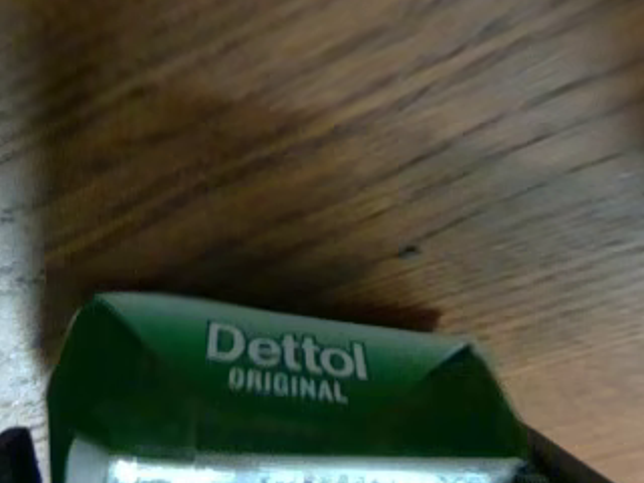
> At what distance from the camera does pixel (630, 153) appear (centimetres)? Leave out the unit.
8.2
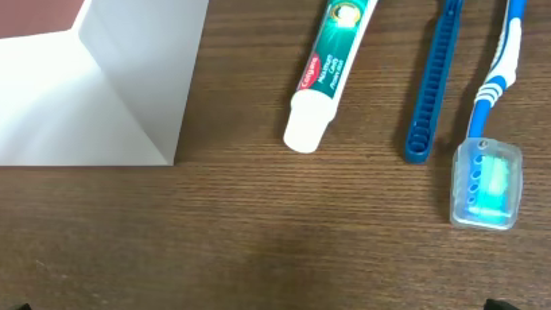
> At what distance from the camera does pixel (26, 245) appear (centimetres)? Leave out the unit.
21.2
